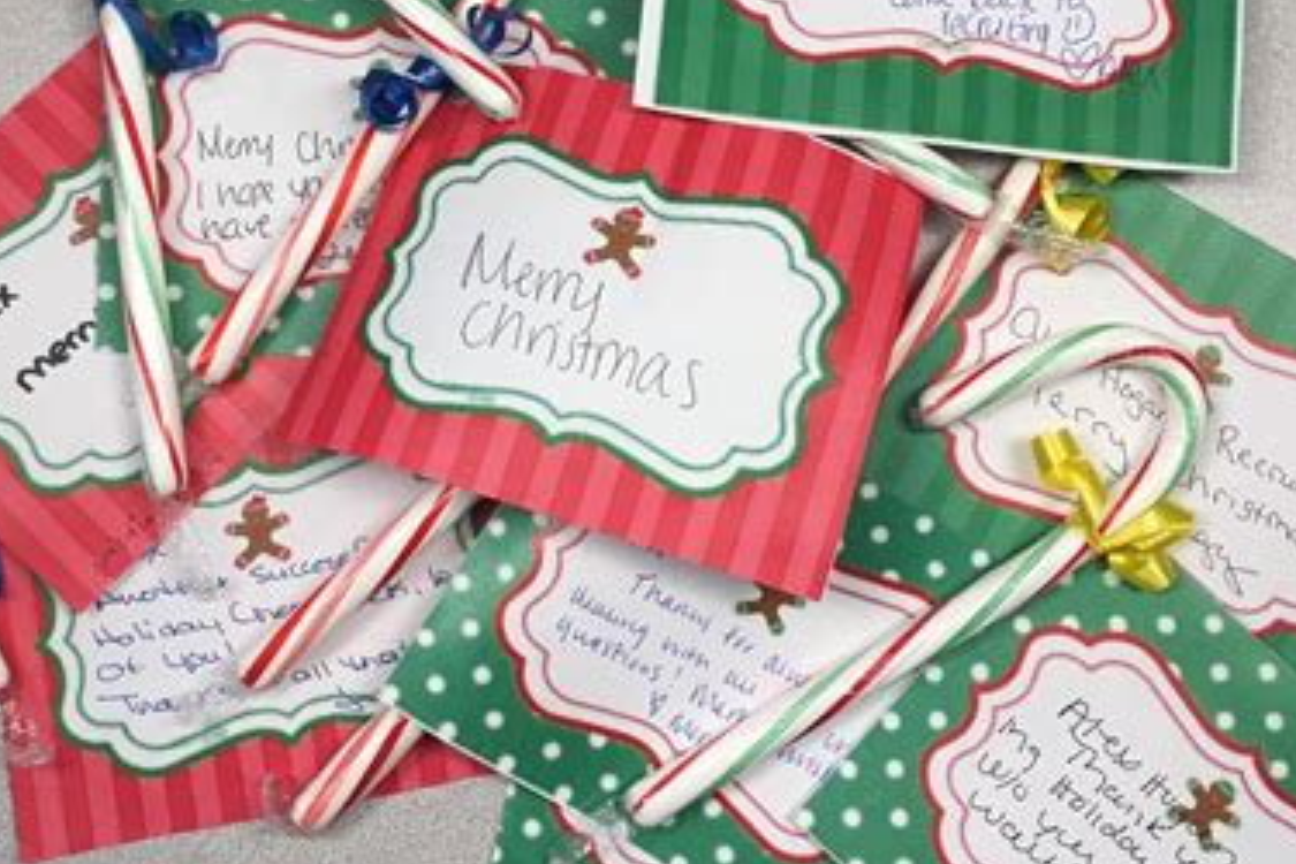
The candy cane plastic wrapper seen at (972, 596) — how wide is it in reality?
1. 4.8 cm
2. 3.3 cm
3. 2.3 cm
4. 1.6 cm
1.
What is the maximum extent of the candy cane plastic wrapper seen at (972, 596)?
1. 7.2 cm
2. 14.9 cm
2.
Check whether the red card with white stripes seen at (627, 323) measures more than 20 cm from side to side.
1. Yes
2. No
2.
